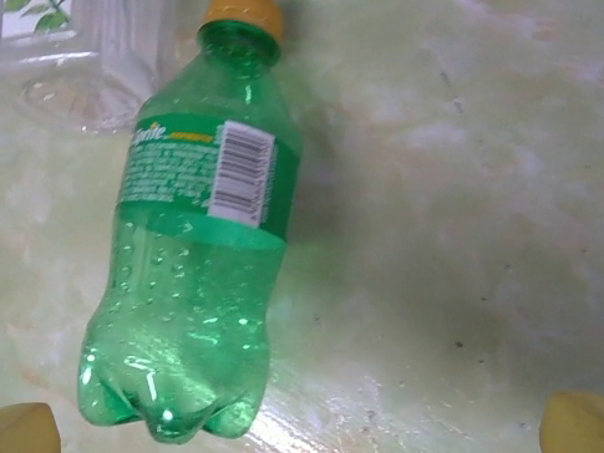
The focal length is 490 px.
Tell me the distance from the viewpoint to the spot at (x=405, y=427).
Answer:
roughly 7.1 inches
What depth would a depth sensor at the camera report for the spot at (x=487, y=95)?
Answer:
roughly 7.4 inches
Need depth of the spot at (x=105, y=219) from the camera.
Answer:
roughly 8.6 inches
